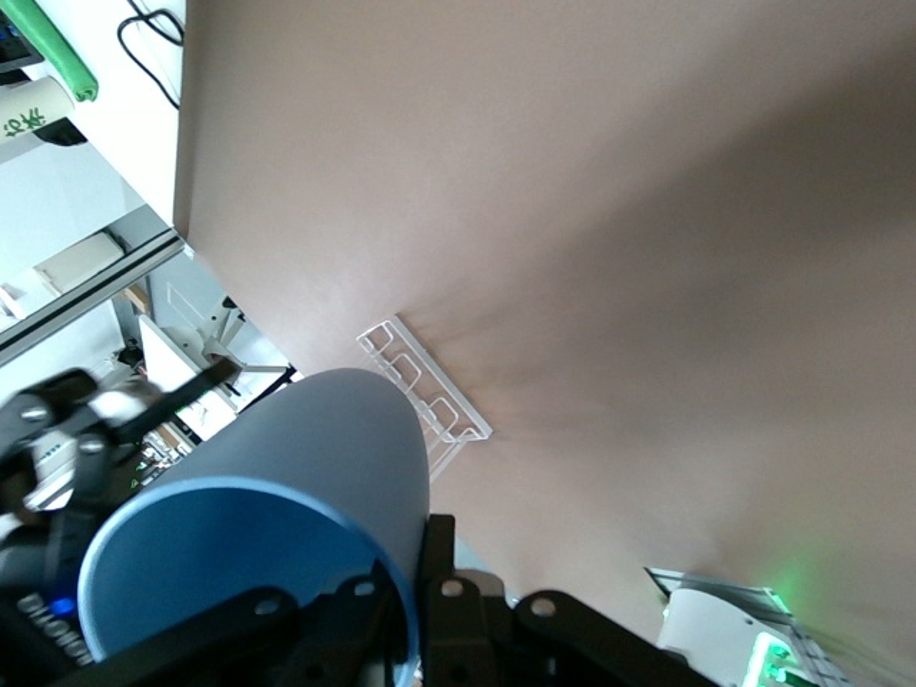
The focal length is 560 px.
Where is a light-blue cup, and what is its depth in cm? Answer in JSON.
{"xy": [307, 493], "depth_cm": 11.0}
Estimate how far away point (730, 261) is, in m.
0.405
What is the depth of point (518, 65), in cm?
41.0
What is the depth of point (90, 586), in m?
0.123
